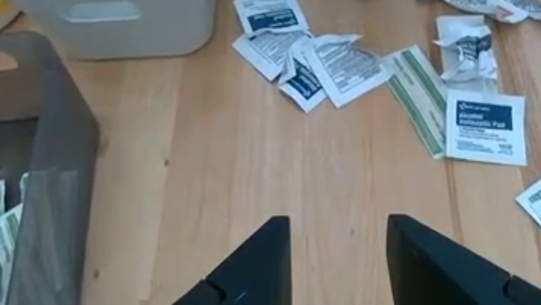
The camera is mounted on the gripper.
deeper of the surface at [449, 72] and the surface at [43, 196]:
The surface at [449, 72]
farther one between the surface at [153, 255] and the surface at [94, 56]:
The surface at [94, 56]
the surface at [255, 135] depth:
34.5 centimetres
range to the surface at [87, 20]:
34.3 centimetres
